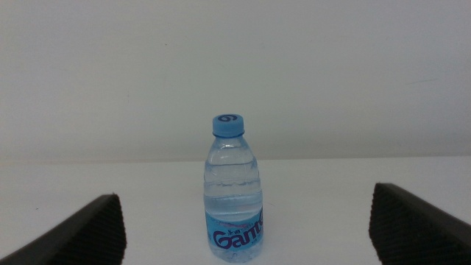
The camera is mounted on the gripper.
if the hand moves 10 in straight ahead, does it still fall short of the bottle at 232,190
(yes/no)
No
